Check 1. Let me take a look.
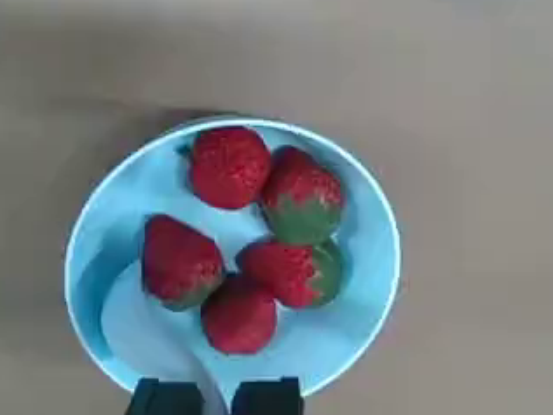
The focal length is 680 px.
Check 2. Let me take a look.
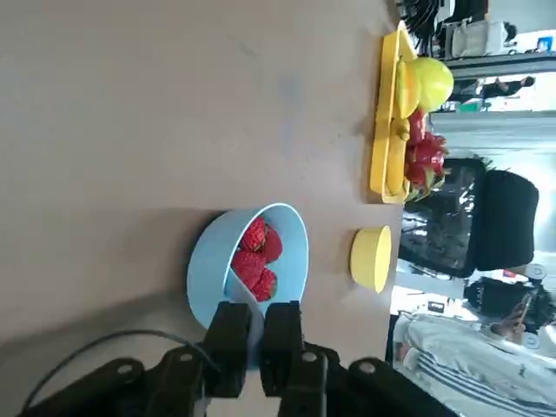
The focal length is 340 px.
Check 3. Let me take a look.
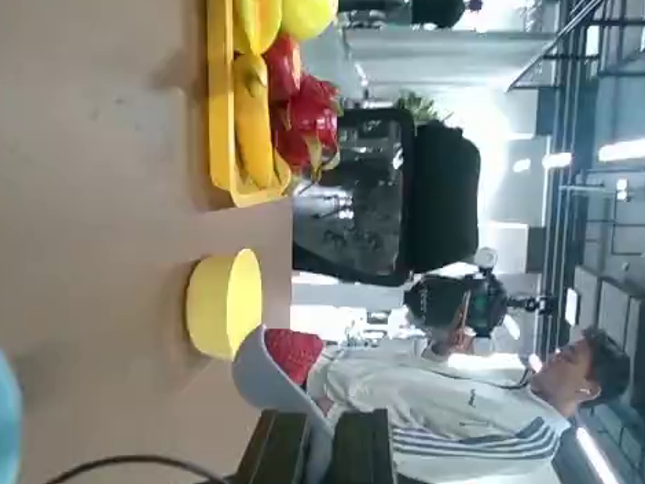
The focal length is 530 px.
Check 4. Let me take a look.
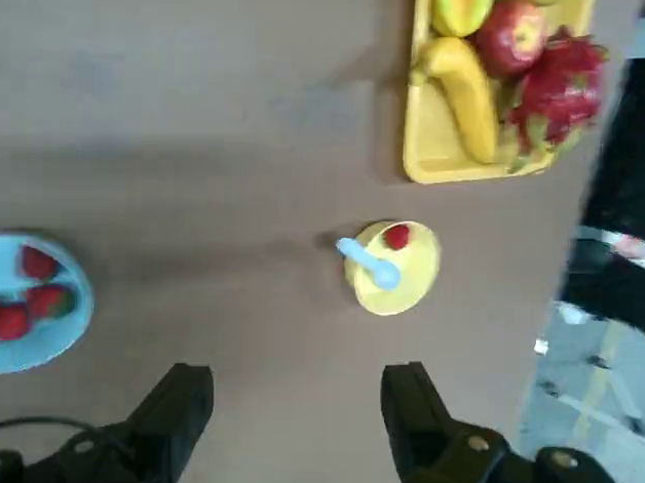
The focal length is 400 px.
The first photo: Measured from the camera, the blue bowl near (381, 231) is 250 mm away.
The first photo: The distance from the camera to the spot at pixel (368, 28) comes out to 264 mm.
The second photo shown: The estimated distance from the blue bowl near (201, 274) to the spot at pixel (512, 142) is 7163 mm.
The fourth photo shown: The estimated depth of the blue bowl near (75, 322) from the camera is 347 mm.
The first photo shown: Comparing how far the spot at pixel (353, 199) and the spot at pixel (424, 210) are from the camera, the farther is the spot at pixel (424, 210).
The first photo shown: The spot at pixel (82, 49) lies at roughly 243 mm from the camera.
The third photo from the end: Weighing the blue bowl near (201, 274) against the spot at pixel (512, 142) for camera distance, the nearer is the blue bowl near (201, 274).
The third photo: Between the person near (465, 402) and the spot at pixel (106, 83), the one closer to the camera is the spot at pixel (106, 83).
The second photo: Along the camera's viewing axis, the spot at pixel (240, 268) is 253 mm out.
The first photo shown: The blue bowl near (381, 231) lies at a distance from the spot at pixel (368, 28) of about 80 mm.
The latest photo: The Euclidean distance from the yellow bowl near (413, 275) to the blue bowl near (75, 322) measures 374 mm.
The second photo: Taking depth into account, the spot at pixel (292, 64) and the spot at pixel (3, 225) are 288 mm apart.
